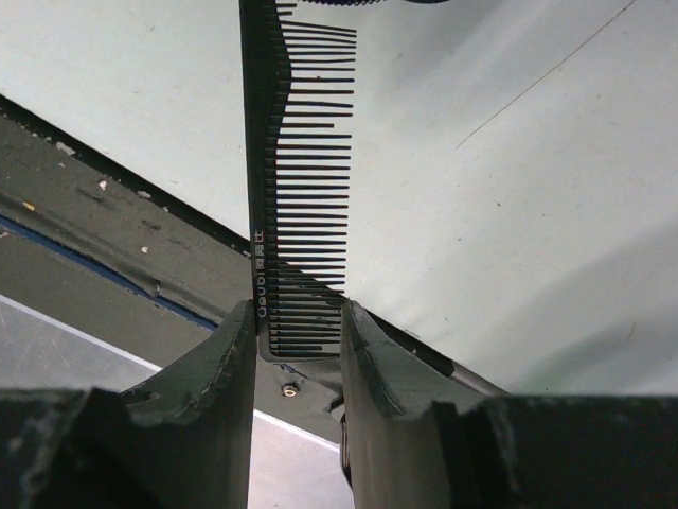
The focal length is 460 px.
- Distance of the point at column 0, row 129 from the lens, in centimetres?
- 17.7 centimetres
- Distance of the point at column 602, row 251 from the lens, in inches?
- 8.3 inches
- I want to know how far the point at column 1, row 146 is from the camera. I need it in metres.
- 0.182 metres
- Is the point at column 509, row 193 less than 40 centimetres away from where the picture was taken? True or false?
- True
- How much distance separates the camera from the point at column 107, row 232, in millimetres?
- 213 millimetres
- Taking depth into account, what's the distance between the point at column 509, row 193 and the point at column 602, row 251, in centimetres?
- 5.6 centimetres
